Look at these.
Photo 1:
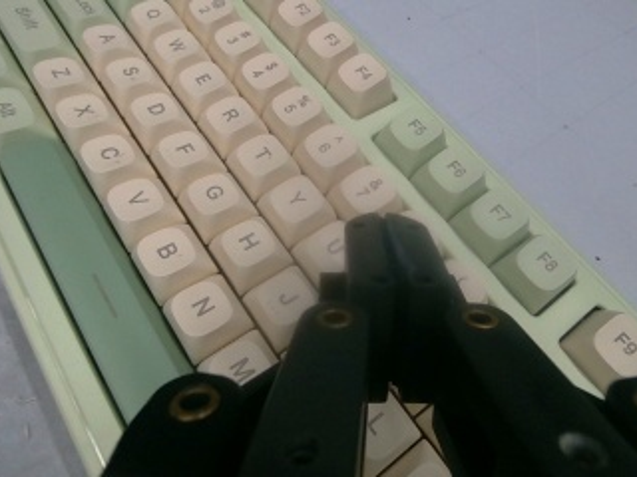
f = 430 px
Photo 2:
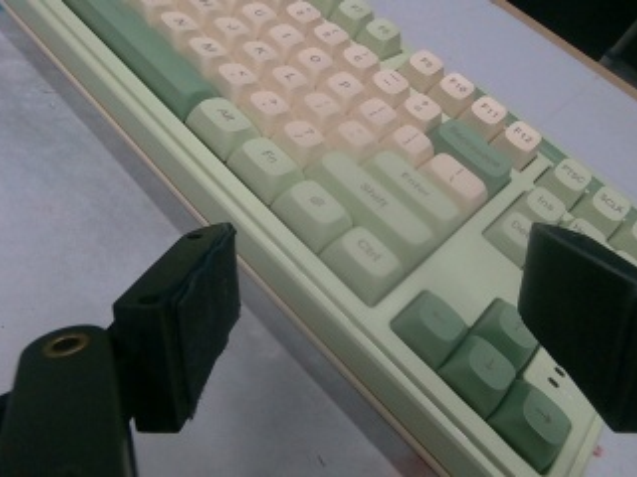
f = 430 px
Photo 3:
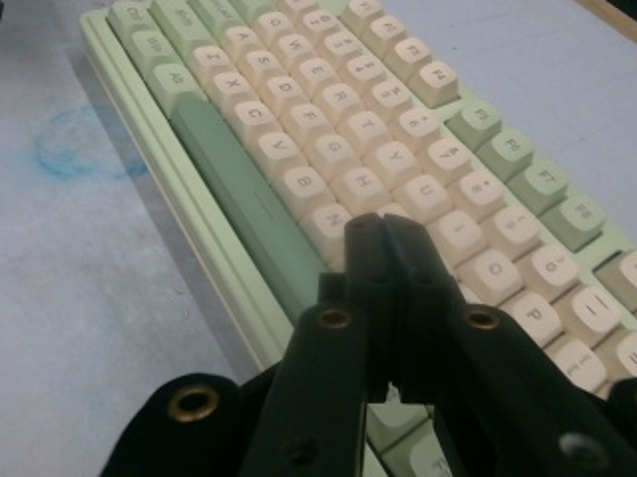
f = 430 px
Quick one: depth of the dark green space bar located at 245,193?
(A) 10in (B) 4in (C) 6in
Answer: C
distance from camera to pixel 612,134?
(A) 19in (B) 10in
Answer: B
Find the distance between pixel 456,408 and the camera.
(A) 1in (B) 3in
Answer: B
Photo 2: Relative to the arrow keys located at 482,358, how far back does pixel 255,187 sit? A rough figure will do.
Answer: 1in.
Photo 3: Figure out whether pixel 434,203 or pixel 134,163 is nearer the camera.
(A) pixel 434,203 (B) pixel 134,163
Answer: A
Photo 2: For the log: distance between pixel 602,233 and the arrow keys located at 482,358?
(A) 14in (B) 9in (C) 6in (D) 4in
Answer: D
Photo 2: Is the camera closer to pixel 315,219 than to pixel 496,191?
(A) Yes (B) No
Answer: A
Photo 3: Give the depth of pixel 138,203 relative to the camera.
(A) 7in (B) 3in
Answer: A
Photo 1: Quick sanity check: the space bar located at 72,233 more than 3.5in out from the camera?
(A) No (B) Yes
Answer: B
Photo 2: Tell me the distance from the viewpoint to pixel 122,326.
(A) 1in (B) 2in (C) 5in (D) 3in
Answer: D
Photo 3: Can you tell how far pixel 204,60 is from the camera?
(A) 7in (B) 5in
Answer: A
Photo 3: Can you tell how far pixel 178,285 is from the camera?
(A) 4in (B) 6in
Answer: B
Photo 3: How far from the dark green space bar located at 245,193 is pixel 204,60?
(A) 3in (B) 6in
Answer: A
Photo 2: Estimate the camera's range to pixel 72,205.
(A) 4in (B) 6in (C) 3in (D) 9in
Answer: B
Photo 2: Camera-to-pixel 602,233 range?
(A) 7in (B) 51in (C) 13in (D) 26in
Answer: A
